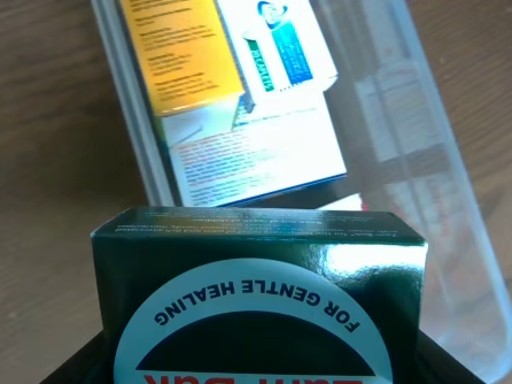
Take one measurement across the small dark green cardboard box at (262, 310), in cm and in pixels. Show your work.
Actual size ~ 5.8 cm
Endpoints: (101, 309), (417, 311)
Size in pixels = sqrt((417 - 101)**2 + (311 - 309)**2) = 316 px
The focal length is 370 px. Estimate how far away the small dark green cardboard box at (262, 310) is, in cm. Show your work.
Depth = focal length * actual size / size in pixels = 370 * 5.8 / 316 = 6.8 cm
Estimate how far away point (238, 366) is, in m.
0.069
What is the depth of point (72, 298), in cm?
22.1
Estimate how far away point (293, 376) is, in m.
0.069
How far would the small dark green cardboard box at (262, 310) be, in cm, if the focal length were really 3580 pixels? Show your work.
Depth = focal length * actual size / size in pixels = 3580 * 5.8 / 316 = 65.7 cm
